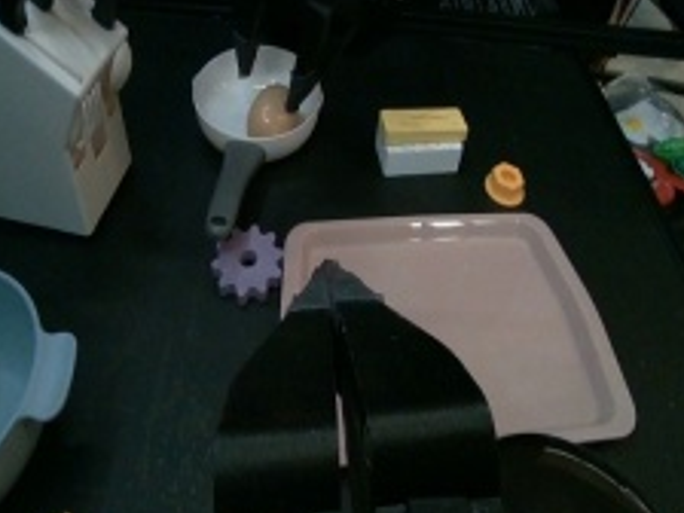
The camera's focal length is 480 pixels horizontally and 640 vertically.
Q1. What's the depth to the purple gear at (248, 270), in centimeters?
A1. around 34.0 cm

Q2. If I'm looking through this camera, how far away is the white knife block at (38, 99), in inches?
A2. around 11.7 in

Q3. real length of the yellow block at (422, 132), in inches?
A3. around 3.0 in

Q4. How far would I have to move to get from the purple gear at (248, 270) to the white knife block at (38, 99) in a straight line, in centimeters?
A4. around 15.7 cm

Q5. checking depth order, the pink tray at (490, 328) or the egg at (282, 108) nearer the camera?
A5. the pink tray

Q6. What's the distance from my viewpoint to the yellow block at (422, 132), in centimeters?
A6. around 40.1 cm

